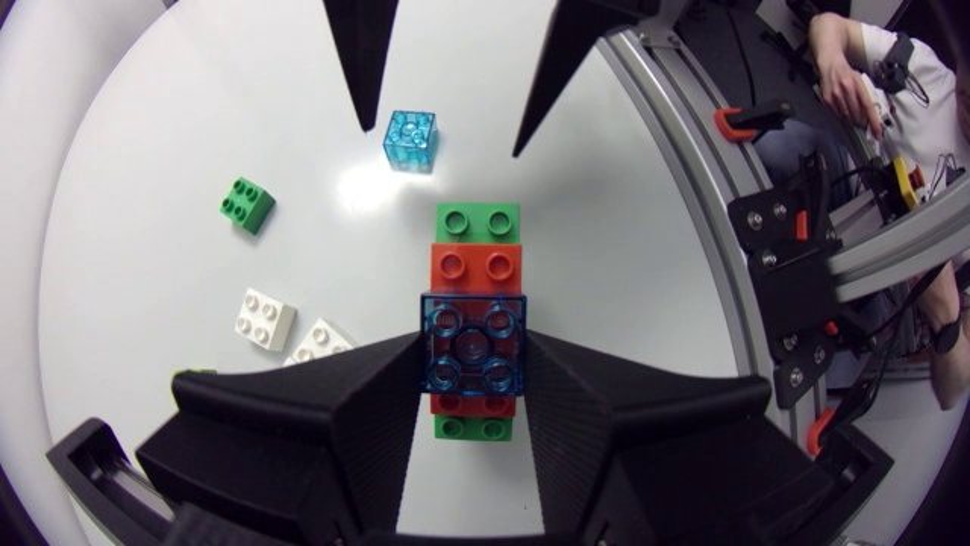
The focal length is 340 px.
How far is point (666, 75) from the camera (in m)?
0.23
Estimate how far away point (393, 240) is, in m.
0.22
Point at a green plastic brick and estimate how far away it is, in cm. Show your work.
Pixel: (473, 222)
Edge pixels: (437, 223), (519, 223)
Size in pixels = 519 - 437 = 82 px
Actual size: about 3.0 cm
Distance from the camera = focal length * actual size / size in pixels = 340 * 3.0 / 82 = 12.4 cm
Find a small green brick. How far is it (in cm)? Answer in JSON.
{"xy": [479, 429], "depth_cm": 10.9}
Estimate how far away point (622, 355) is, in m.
0.20
